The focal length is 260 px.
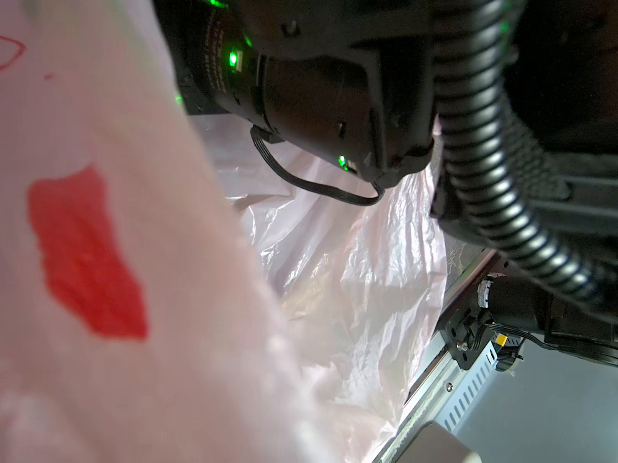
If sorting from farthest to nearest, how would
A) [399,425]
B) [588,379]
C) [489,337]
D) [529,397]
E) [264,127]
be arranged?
[588,379] → [529,397] → [489,337] → [399,425] → [264,127]

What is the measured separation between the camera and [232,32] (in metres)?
0.10

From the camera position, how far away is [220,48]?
0.11m

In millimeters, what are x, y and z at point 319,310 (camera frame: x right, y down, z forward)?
(9, 74, 261)

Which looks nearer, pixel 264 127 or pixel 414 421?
pixel 264 127

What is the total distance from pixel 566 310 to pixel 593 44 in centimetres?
30.8

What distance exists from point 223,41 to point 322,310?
0.22m

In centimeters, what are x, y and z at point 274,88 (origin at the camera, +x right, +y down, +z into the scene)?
(-1.4, -5.2, 10.1)

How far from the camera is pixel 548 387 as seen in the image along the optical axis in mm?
448

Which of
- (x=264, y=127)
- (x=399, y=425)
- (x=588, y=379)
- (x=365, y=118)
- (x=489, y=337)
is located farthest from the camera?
(x=588, y=379)

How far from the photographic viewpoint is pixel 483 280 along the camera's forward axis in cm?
37.6

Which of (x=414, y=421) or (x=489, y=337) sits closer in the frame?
(x=414, y=421)

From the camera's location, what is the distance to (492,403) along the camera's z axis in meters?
0.38

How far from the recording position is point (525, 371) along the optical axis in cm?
42.3

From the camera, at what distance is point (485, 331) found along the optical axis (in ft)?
1.21

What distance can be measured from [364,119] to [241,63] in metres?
0.06

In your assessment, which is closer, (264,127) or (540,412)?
(264,127)

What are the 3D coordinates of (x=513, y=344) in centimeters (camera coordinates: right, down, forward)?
(29.8, 15.6, 41.3)

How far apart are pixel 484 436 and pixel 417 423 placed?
130 mm

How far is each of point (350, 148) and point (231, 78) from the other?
2.41 inches

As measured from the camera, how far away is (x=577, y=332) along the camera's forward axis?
26.8 centimetres

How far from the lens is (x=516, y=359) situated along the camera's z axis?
0.42 meters

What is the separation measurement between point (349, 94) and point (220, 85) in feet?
0.21
